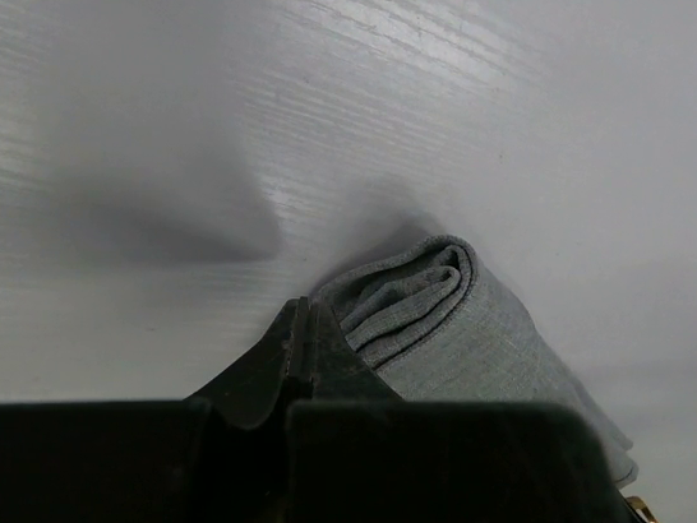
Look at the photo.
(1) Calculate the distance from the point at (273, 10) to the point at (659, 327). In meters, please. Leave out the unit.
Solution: 0.263
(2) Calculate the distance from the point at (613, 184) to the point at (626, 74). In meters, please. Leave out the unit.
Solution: 0.045
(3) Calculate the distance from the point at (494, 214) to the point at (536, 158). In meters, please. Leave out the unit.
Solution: 0.025
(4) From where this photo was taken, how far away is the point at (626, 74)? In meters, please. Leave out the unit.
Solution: 0.177
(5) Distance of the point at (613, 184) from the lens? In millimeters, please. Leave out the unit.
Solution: 204
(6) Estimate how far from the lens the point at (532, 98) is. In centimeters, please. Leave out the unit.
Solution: 16.8
